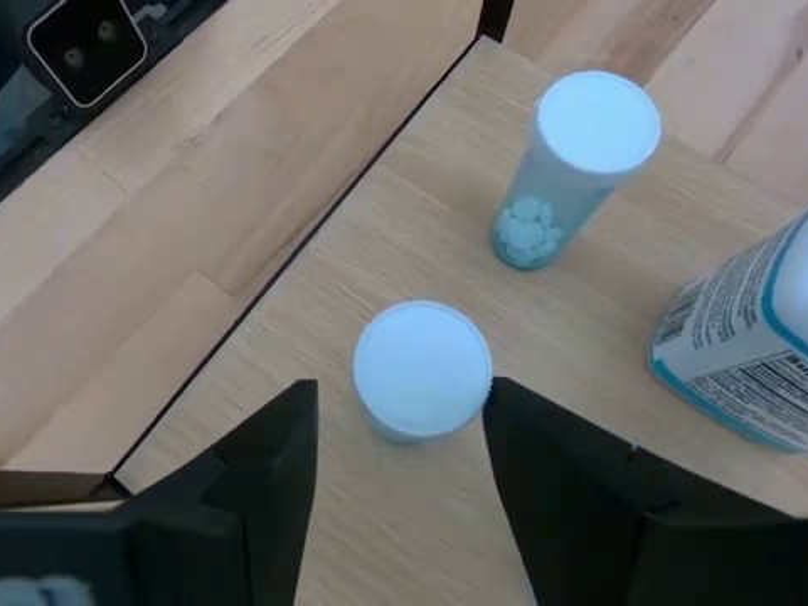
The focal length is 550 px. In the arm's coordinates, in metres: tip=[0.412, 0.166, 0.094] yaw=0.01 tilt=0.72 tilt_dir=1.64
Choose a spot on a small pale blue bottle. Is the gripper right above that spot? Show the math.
Small pale blue bottle: pixel (425, 369)
Where the gripper would land: (401, 399)
Offset right in the picture ~ 0.004 m
Offset up in the picture ~ 0.004 m
Picture right, in the arm's axes = (cos(yaw), sin(yaw)) = (cos(0.01), sin(0.01)) = (1.000, 0.010)
Picture up, in the arm's axes = (-sin(yaw), cos(yaw)) = (-0.010, 1.000)
Move = offset right * picture right + offset up * picture up = 0.004 * (1.000, 0.010) + 0.004 * (-0.010, 1.000) = (0.004, 0.004) m
New position = tip + move = (0.412, 0.166) + (0.004, 0.004) = (0.416, 0.170) m
Distance to move = sqrt(0.004**2 + 0.004**2) = 0.006 m
Lined up (within 0.02 m)? 0.006 < 0.02, so yes
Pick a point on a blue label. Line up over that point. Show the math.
Blue label: pixel (792, 329)
Where the gripper would land: (401, 399)
Offset right in the picture ~ 0.078 m
Offset up in the picture ~ 0.014 m
Picture right, in the arm's axes = (cos(yaw), sin(yaw)) = (cos(0.01), sin(0.01)) = (1.000, 0.010)
Picture up, in the arm's axes = (-sin(yaw), cos(yaw)) = (-0.010, 1.000)
Move = offset right * picture right + offset up * picture up = 0.078 * (1.000, 0.010) + 0.014 * (-0.010, 1.000) = (0.078, 0.015) m
New position = tip + move = (0.412, 0.166) + (0.078, 0.015) = (0.490, 0.181) m
Distance to move = sqrt(0.078**2 + 0.015**2) = 0.079 m
Already lined up (within 0.02 m)? 0.079 >= 0.02, so no
